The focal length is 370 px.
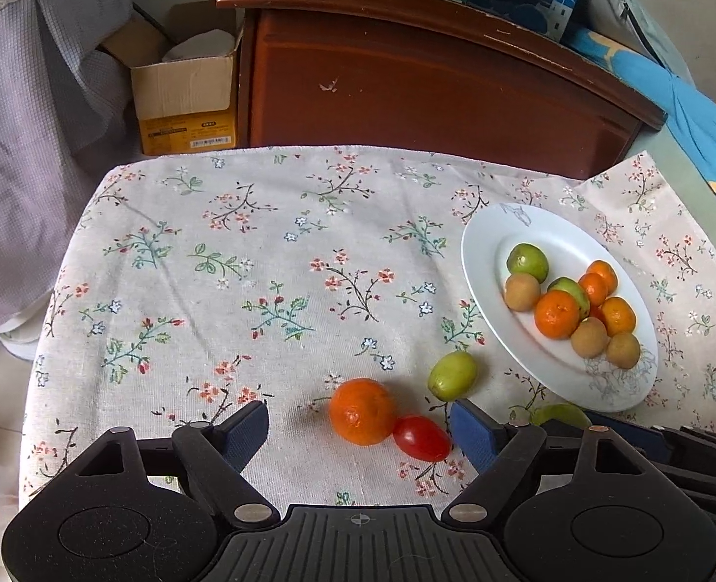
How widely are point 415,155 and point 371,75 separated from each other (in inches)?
3.62

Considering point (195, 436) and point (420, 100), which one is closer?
point (195, 436)

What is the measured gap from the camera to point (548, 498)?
0.187 feet

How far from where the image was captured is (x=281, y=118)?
0.289 meters

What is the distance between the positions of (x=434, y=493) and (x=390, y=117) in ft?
0.976

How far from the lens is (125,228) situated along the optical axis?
0.743 feet

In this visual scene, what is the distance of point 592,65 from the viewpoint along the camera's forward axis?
0.248 m

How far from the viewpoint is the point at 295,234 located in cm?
25.5

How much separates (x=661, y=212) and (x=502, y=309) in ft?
0.973

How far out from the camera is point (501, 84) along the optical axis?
285 mm

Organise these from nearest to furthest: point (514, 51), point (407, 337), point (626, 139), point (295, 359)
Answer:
point (295, 359) → point (407, 337) → point (514, 51) → point (626, 139)

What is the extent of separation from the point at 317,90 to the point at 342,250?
0.145 m

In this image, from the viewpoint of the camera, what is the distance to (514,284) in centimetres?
23.2

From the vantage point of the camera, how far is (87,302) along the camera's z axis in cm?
18.4

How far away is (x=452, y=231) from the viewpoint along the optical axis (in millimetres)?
291

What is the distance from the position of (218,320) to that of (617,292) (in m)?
0.335

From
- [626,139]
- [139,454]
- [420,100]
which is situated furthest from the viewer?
[626,139]

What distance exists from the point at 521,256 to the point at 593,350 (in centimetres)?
8.6

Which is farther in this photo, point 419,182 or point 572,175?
point 572,175

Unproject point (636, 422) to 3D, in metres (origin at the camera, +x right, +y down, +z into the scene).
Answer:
(0.206, 0.093, 0.200)

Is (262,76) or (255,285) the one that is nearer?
(255,285)

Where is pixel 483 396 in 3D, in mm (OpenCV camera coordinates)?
(74, 61, 200)

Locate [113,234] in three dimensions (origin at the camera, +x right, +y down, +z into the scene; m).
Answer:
(-0.176, -0.044, 0.221)
